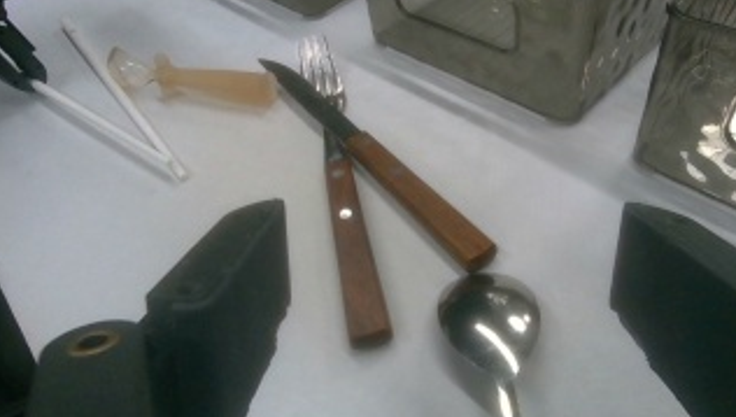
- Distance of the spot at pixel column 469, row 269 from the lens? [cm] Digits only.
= 20.2
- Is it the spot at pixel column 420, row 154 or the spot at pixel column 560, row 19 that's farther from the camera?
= spot at pixel column 420, row 154
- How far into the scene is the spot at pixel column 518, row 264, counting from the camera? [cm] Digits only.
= 20.5
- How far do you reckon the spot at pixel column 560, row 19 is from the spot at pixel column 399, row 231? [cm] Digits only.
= 11.7
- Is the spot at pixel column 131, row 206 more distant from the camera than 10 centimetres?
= Yes.
